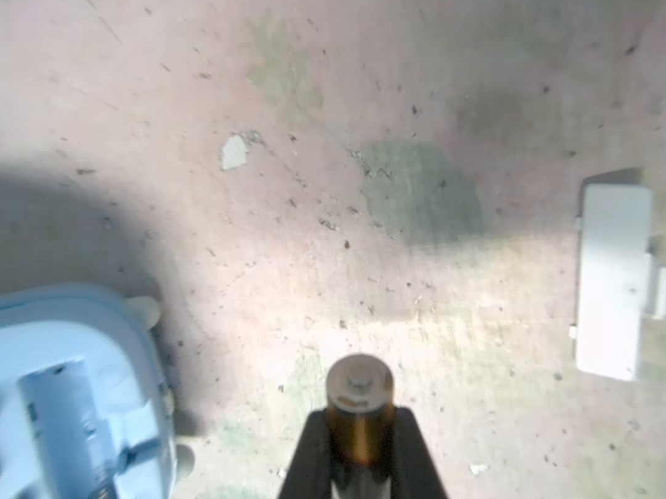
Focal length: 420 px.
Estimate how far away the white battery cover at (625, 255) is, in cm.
12.6
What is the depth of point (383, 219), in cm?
13.8
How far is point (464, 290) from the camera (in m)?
0.139
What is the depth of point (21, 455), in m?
0.117
